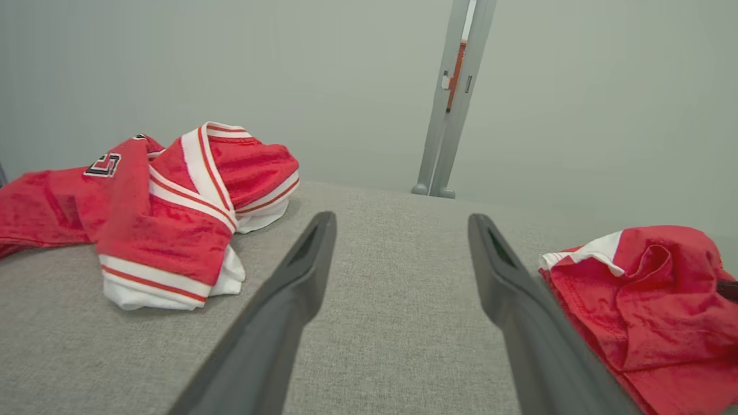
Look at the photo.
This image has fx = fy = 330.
Question: How far is the surface at x=543, y=130 to the surface at x=140, y=209, in centimeters?
Answer: 76.5

Question: Given the surface at x=493, y=390 and the surface at x=379, y=224, return the one closer to the camera.
Answer: surface at x=493, y=390

Question: Point to any jersey.
Answer: x=160, y=203

